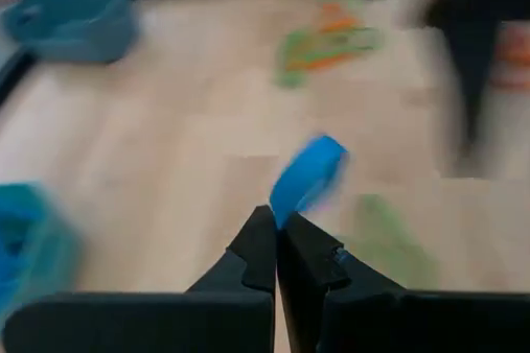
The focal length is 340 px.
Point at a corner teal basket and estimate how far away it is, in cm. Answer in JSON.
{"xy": [70, 22], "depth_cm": 48.1}
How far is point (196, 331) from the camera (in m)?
0.036
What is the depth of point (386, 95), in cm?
30.4
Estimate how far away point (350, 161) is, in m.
0.272
